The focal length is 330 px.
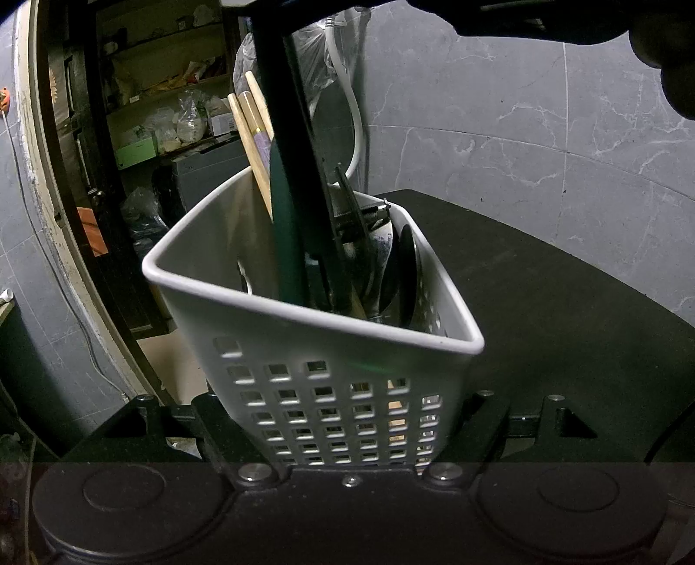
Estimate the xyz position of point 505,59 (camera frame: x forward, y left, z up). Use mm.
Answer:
(348, -226, 363)

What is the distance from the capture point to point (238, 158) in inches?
41.02

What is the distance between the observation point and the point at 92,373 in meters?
0.742

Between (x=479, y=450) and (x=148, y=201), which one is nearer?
(x=479, y=450)

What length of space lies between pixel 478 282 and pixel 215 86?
2.007m

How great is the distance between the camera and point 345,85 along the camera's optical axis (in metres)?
0.622

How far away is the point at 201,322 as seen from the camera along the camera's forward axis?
67mm

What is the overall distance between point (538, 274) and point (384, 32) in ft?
1.986

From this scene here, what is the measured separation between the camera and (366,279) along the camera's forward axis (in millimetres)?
136

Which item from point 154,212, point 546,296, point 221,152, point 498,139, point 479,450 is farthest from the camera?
point 154,212

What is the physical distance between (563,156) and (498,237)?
0.541ft

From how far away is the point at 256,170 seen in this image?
137 millimetres

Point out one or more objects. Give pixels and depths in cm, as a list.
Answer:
- white perforated basket (329, 391): 8.4 cm
- dark table (564, 304): 30.7 cm
- ladle (403, 273): 13.9 cm

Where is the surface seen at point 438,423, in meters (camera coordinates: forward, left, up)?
(0.092, -0.026, -0.037)

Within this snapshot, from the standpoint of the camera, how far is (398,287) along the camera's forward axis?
14.2 centimetres

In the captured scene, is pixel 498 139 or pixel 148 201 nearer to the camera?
pixel 498 139

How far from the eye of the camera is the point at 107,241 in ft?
4.132

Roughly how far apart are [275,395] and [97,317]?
945 mm
